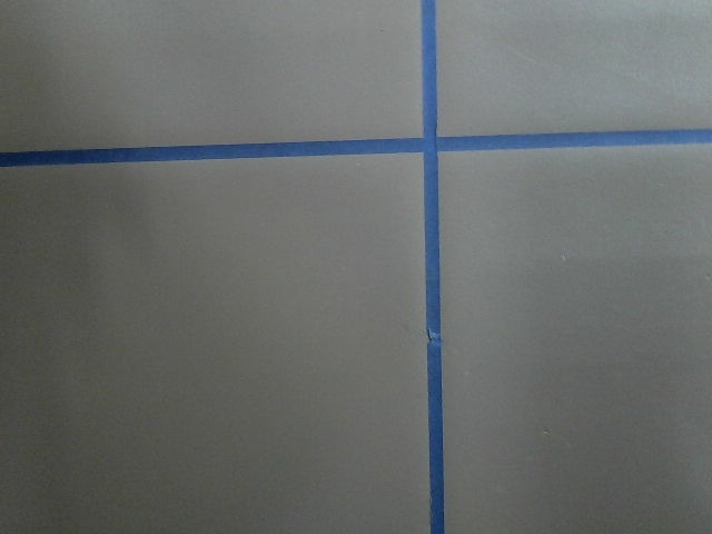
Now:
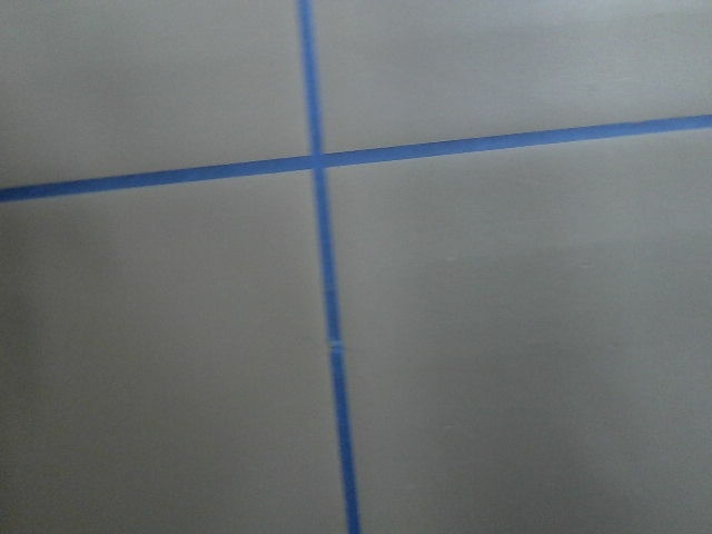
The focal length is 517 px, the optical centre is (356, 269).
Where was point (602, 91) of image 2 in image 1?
out of view
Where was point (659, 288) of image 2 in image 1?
out of view
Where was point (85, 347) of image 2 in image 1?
[240, 310]
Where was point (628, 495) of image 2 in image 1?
out of view
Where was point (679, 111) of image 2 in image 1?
out of view
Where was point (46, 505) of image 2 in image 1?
[186, 458]
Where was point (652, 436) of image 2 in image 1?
out of view
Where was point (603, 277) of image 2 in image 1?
out of view
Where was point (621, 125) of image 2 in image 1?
out of view
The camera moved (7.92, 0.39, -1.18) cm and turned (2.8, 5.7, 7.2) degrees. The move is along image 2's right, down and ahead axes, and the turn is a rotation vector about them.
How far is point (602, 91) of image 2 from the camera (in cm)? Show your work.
Match in image 1: out of view, so can't triangulate
Depth by eye ≈ 38.8 cm
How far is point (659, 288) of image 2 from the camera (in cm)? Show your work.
Match in image 1: out of view, so can't triangulate
Depth by eye ≈ 39.2 cm
